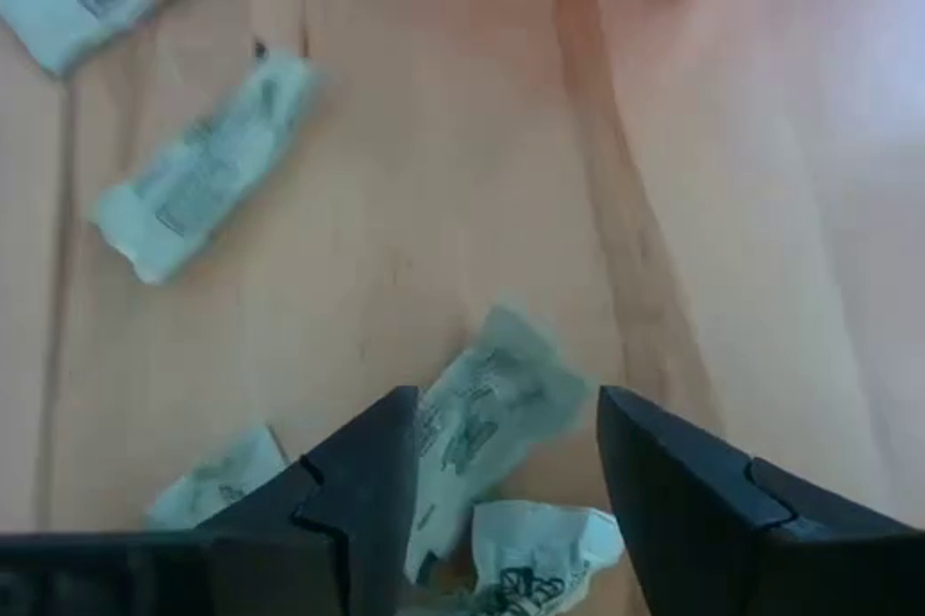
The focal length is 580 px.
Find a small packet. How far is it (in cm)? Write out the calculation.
Pixel: (161, 211)
Endpoints: (120, 250), (312, 77)
Size in pixels = √((312 − 120)² + (250 − 77)²) = 258 px
Actual size ≈ 5.6 cm
Distance from the camera = focal length × actual size / size in pixels = 580 × 5.6 / 258 = 12.6 cm
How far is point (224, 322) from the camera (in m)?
0.124
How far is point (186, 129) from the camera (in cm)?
13.4
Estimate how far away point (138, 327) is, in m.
0.123
